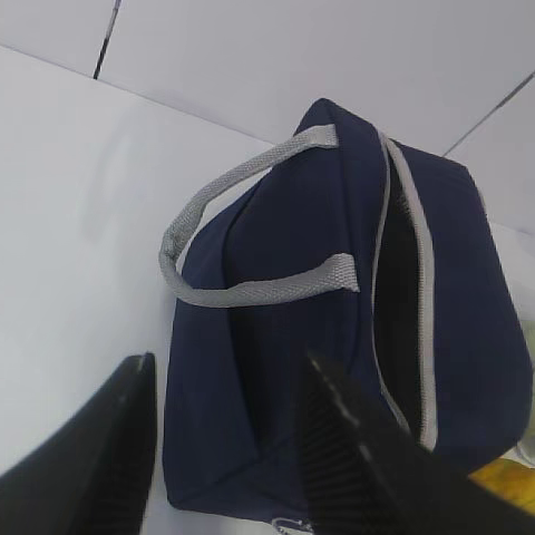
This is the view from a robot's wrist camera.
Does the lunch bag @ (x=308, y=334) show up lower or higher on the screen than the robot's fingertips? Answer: Higher.
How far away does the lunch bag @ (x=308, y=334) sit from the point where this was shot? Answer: Roughly 27.4 cm.
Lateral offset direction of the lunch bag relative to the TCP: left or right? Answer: Right.
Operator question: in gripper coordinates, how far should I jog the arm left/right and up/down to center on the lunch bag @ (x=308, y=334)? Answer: 4.1 cm right, 6.2 cm down.
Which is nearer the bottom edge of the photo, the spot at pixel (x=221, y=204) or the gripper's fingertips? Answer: The gripper's fingertips.
